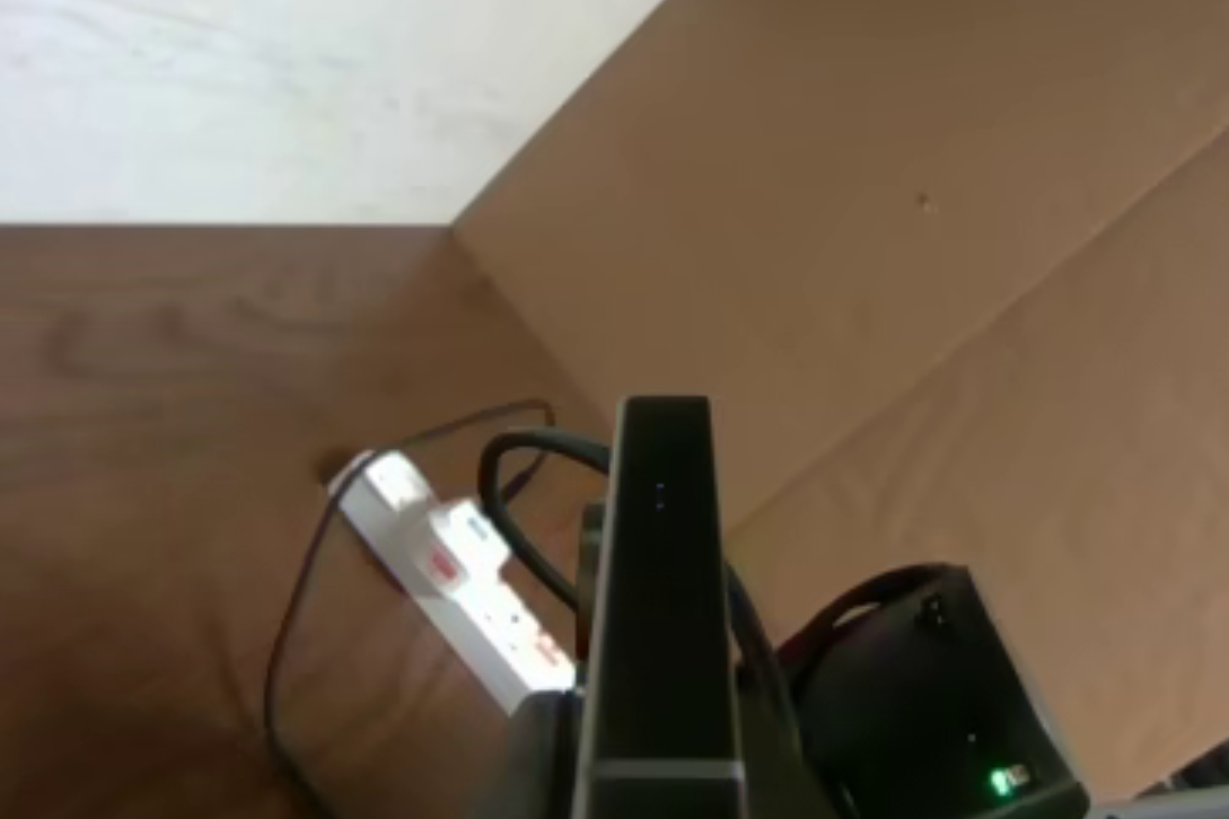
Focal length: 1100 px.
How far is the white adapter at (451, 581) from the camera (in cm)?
63.6
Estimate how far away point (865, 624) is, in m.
0.276
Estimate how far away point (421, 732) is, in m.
0.587
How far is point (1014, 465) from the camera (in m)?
0.949
